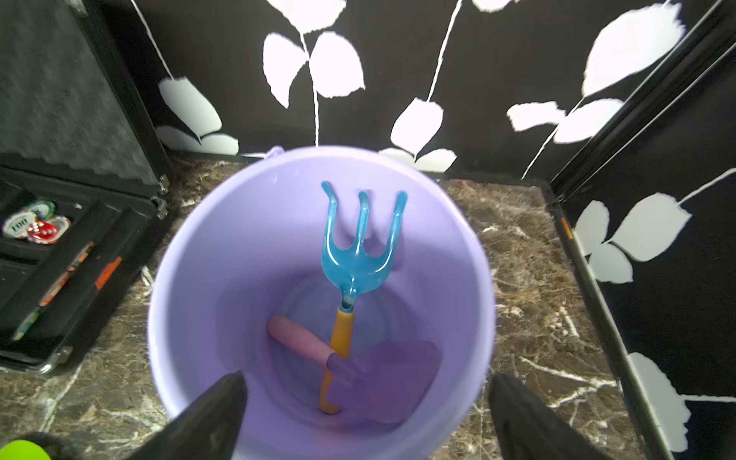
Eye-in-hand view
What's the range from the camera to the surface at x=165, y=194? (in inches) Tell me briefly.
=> The estimated depth of the surface at x=165, y=194 from the camera is 14 inches.
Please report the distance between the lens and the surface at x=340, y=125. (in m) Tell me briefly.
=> The surface at x=340, y=125 appears at a camera distance of 0.43 meters.
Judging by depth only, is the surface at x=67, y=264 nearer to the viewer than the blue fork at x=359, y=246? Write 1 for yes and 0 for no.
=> 0
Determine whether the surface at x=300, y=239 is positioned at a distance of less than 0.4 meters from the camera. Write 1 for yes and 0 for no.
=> 1
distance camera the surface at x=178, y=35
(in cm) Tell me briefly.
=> The distance from the camera to the surface at x=178, y=35 is 33 centimeters.
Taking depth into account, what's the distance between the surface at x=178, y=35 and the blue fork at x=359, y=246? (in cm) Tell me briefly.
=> The distance separating the surface at x=178, y=35 and the blue fork at x=359, y=246 is roughly 35 centimeters.
